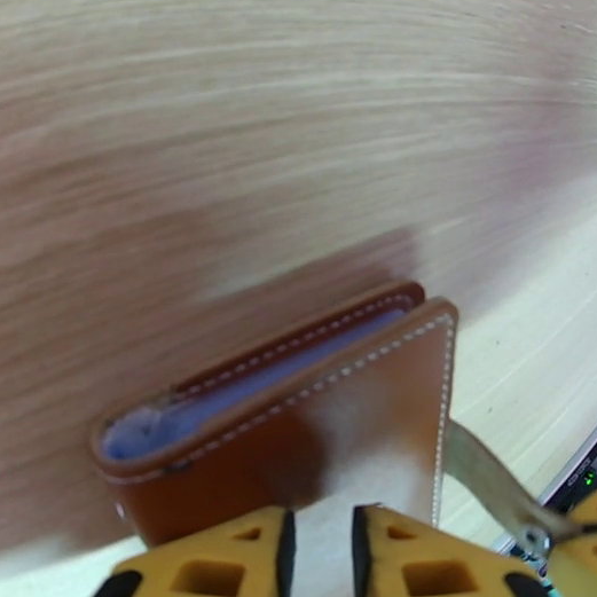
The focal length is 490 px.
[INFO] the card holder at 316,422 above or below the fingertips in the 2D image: above
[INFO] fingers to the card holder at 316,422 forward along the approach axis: 0.7 cm
